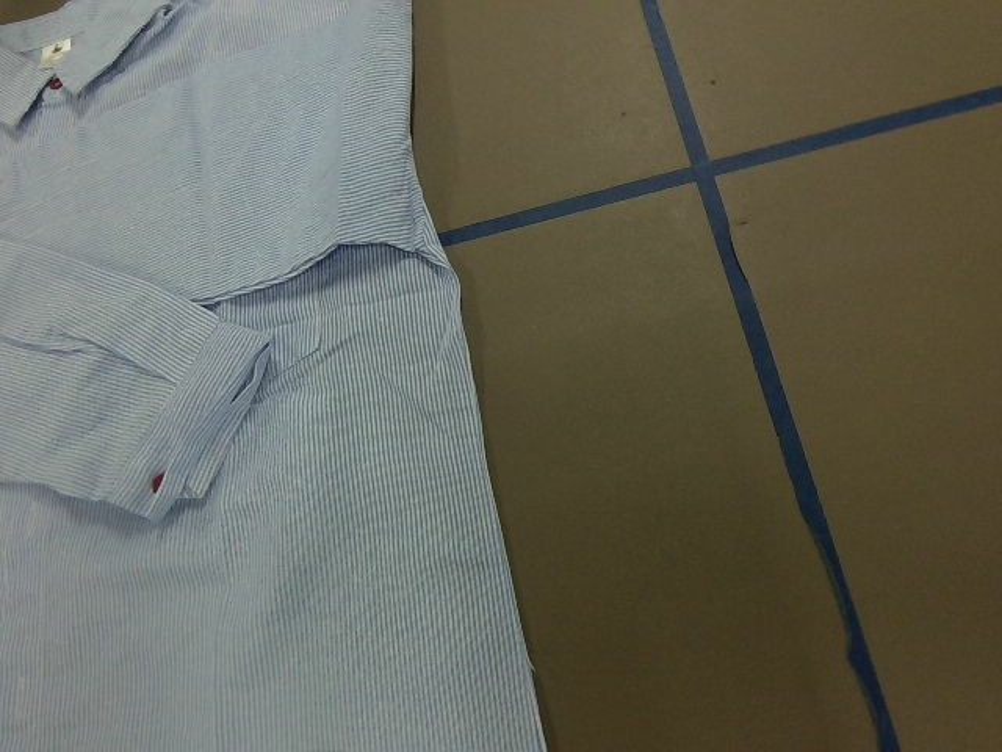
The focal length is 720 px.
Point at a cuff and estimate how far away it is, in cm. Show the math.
Position in the image: (234, 390)
Opposite edges: (143, 516), (256, 332)
Span in the image = √((256 - 143)² + (516 - 332)²) = 216 px
Actual span ≈ 11.4 cm
Distance = focal length × actual span / span in the image = 720 × 11.4 / 216 = 38.0 cm
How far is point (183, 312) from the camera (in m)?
0.43
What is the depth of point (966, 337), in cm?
34.5
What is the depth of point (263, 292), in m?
0.43
